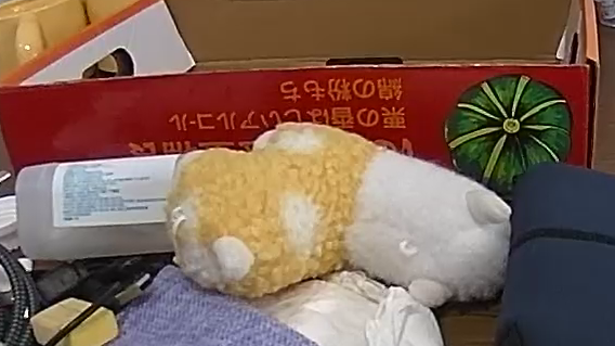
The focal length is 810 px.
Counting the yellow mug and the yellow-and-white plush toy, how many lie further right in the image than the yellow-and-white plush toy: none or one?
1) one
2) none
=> 2
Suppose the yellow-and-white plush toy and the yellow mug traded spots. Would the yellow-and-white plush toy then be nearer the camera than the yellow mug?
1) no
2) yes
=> 1
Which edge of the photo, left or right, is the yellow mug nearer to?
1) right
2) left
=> 2
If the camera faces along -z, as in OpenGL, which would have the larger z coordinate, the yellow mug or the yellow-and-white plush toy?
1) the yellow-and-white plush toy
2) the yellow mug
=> 1
